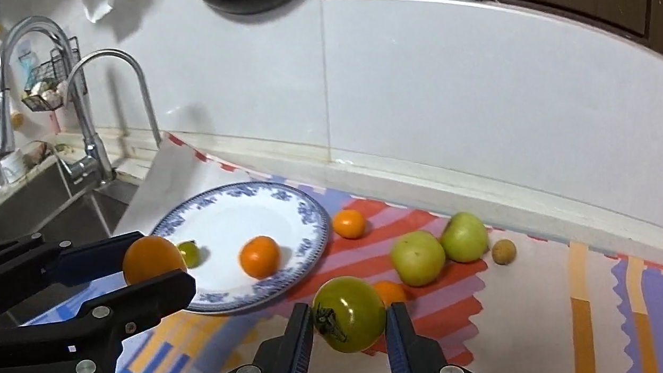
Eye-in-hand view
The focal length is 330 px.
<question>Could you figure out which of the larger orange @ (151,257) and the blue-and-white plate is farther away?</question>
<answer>the blue-and-white plate</answer>
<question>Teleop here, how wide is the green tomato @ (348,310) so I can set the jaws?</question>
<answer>Just about 2.5 centimeters.</answer>
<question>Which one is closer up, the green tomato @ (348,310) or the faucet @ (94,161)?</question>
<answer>Pretty sure it's the green tomato.</answer>
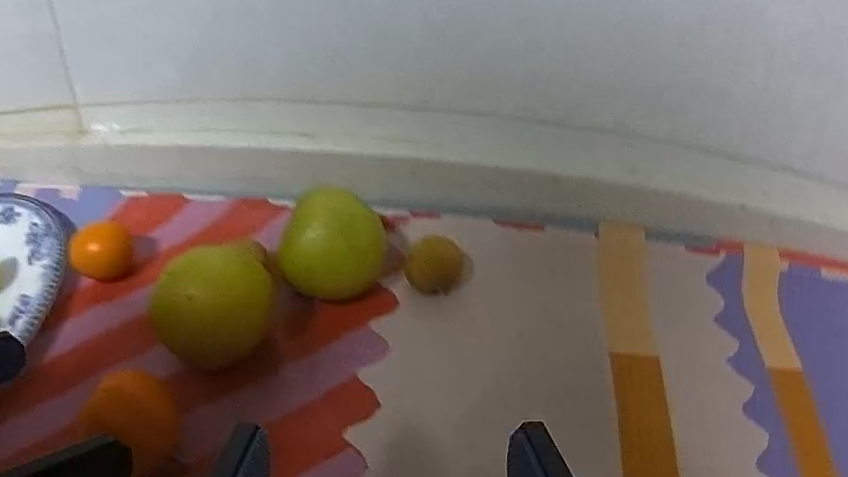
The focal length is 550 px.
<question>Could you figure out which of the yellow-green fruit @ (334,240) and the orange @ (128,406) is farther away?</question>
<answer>the yellow-green fruit</answer>
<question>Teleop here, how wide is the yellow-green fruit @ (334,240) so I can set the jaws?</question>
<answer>Just about 4.5 centimeters.</answer>
